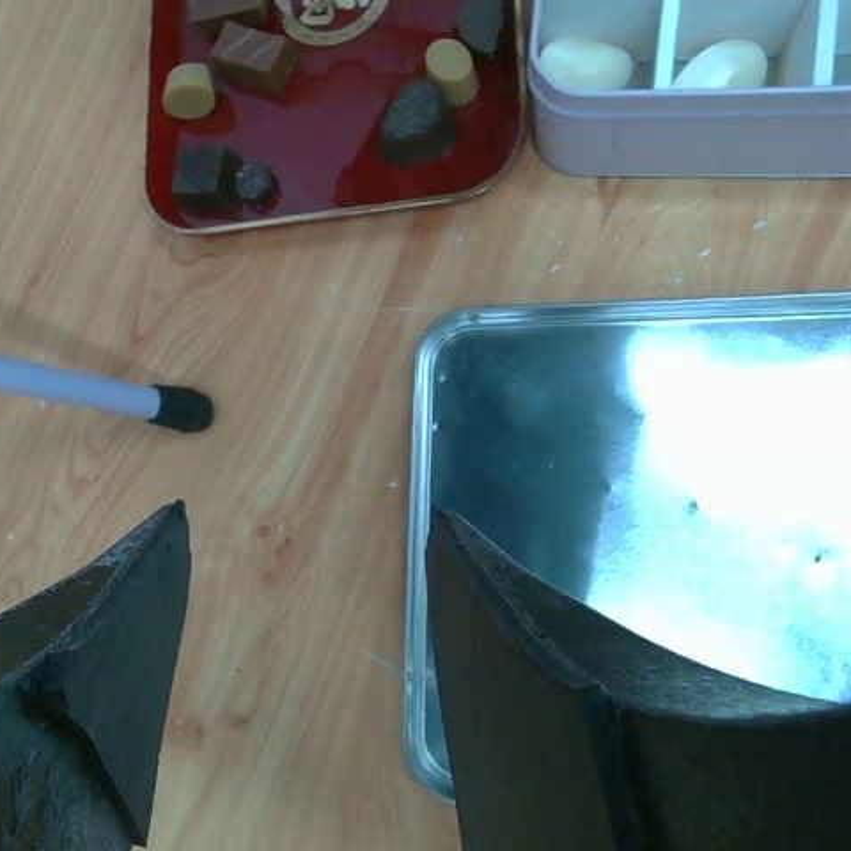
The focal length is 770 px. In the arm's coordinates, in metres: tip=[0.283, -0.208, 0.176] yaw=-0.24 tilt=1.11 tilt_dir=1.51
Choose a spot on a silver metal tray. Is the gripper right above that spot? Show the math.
Silver metal tray: pixel (710, 452)
Going straight down, the gripper lands at: (443, 553)
Offset right in the picture ≈ 0.097 m
Offset up in the picture ≈ 0.036 m
Picture right, in the arm's axes = (cos(yaw), sin(yaw)) = (cos(-0.24), sin(-0.24)) = (0.971, -0.238)
Picture up, in the arm's axes = (-sin(yaw), cos(yaw)) = (0.238, 0.971)
Move = offset right · picture right + offset up · picture up = 0.097 · (0.971, -0.238) + 0.036 · (0.238, 0.971) = (0.103, 0.012) m
Target = tip + move = (0.283, -0.208) + (0.103, 0.012) = (0.386, -0.196) m
Length of the move = √(0.103² + 0.012²) = 0.104 m
Lined up (within 0.02 m)? 0.104 ≥ 0.02, so no
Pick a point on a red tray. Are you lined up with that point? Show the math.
Red tray: pixel (307, 132)
Going straight down, the gripper lands at: (443, 553)
Offset right in the picture ≈ -0.055 m
Offset up in the picture ≈ 0.186 m
Picture right, in the arm's axes = (cos(yaw), sin(yaw)) = (cos(-0.24), sin(-0.24)) = (0.971, -0.238)
Picture up, in the arm's axes = (-sin(yaw), cos(yaw)) = (0.238, 0.971)
Move = offset right · picture right + offset up · picture up = -0.055 · (0.971, -0.238) + 0.186 · (0.238, 0.971) = (-0.009, 0.194) m
Target = tip + move = (0.283, -0.208) + (-0.009, 0.194) = (0.274, -0.014) m
Length of the move = √((-0.009)² + 0.194²) = 0.194 m
Lined up (within 0.02 m)? 0.194 ≥ 0.02, so no
